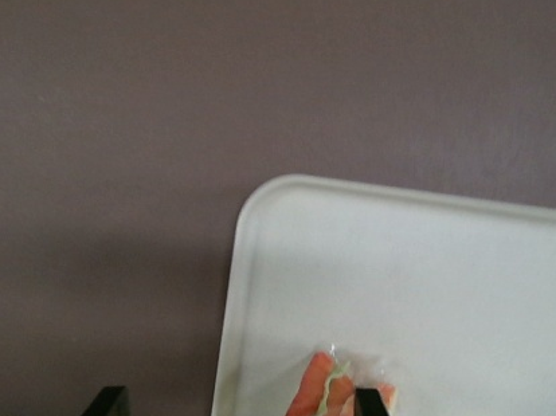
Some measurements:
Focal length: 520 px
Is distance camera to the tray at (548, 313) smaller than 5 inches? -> no
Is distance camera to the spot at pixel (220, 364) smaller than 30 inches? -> yes
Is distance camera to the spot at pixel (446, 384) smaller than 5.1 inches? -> no
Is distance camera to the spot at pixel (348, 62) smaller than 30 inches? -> yes
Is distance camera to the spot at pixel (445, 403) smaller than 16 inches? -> yes
